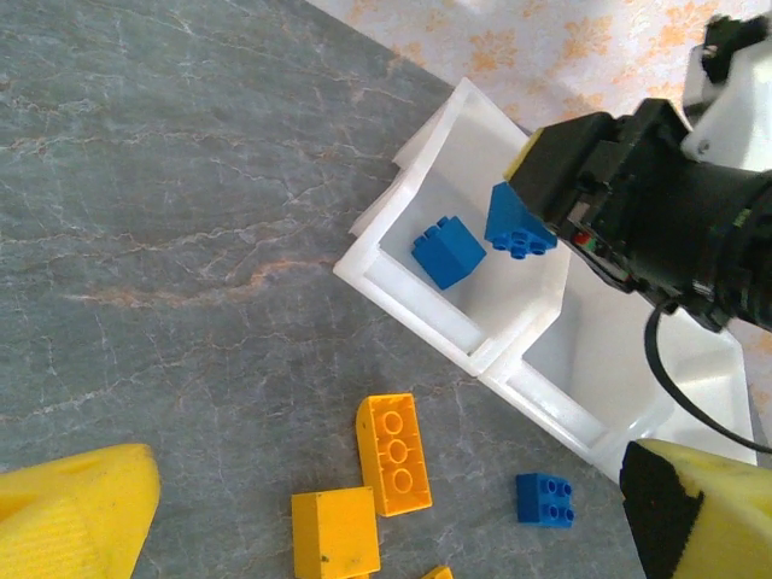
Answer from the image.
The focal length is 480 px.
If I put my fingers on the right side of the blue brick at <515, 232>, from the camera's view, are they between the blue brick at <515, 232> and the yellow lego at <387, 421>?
No.

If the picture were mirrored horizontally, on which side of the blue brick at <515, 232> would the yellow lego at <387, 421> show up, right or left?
Right.

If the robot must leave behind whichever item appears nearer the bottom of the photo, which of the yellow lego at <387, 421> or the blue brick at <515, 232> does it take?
The blue brick.

